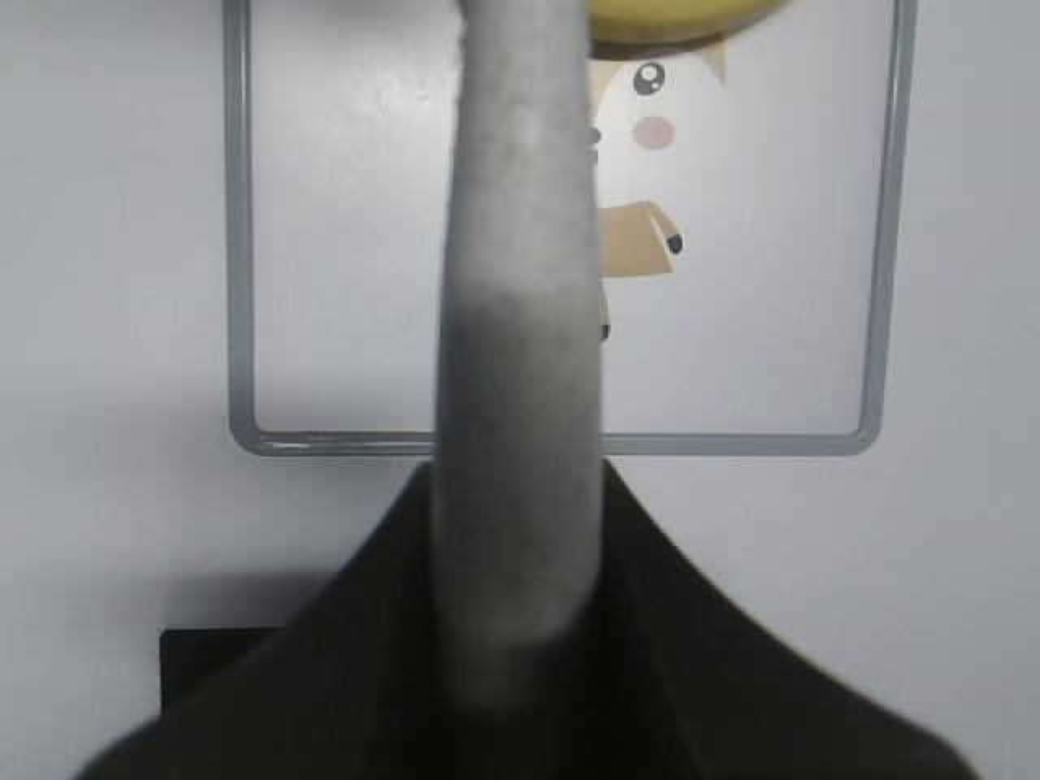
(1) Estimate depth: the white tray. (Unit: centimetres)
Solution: It's 26.8 centimetres away.
